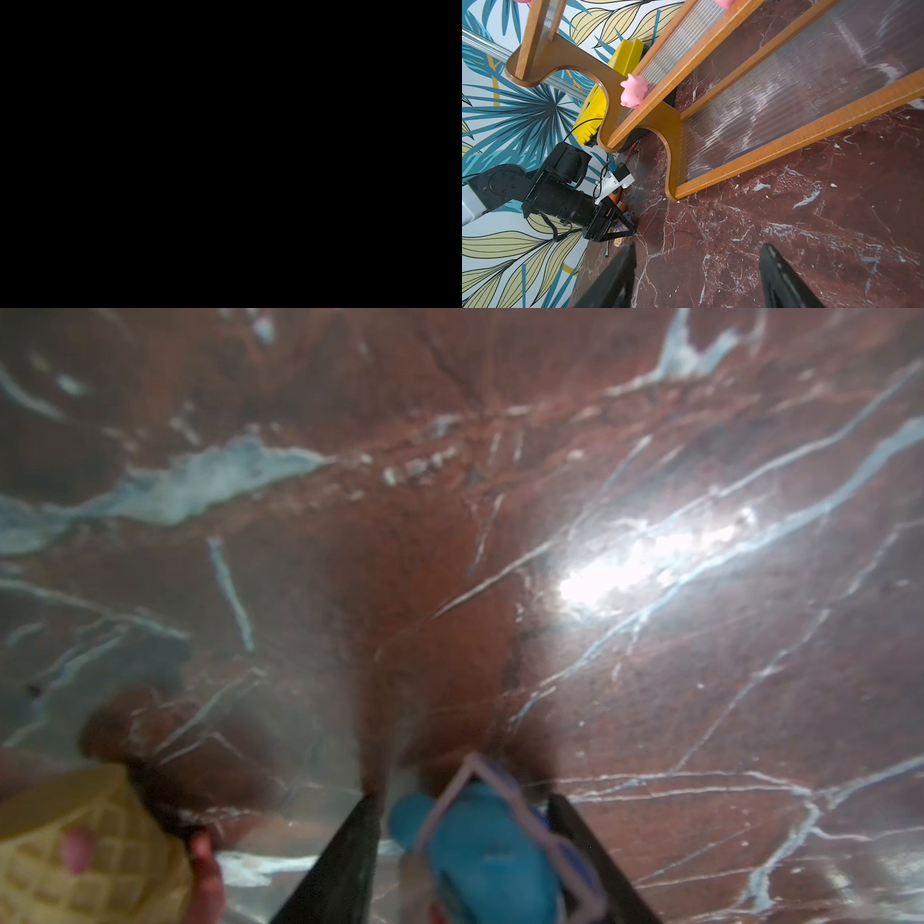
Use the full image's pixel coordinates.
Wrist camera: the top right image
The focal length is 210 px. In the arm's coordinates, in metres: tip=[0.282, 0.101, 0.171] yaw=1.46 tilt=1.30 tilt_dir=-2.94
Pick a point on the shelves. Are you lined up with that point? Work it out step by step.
Shelves: at (819, 127)
Where the gripper would land if it went straight down: (833, 287)
Error right in the image ≈ 0.048 m (measured parallel to the ground, though from here the point appears left of the landing spot)
Error up in the image ≈ 0.127 m
Image right, in the arm's axes = (cos(yaw), sin(yaw)) = (cos(1.46), sin(1.46)) = (0.111, 0.994)
Image up, in the arm's axes = (-sin(yaw), cos(yaw)) = (-0.994, 0.111)
Move = error right * image right + error up * image up = 0.048 * (0.111, 0.994) + 0.127 * (-0.994, 0.111) = (-0.121, 0.062) m
New position = tip + move = (0.282, 0.101) + (-0.121, 0.062) = (0.161, 0.163) m
Length of the move = sqrt((-0.121)^2 + 0.062^2) = 0.136 m
Lined up (within 0.02 m)? 0.136 >= 0.02, so no
